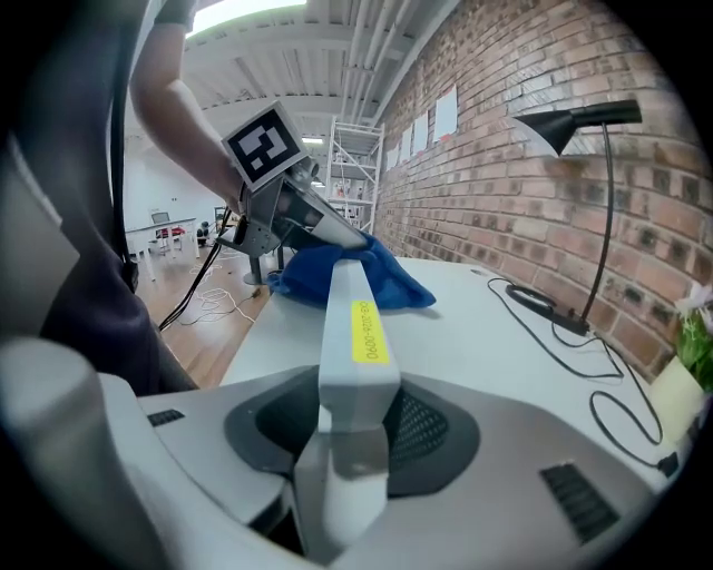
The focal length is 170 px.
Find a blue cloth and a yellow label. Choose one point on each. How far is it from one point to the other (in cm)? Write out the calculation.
Blue cloth: at (305, 279), depth ≈ 19.5 cm
Yellow label: at (368, 333), depth ≈ 9.8 cm
Difference in the image plane ≈ 7.4 cm
Depth difference = 19.5 - 9.8 = 9.7 cm
Total distance = sqrt(difference in the image plane^2 + depth difference^2) = sqrt(7.4^2 + 9.7^2) = 12.2 cm
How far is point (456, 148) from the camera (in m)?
0.594
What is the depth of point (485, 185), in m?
0.479
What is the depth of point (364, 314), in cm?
11.0
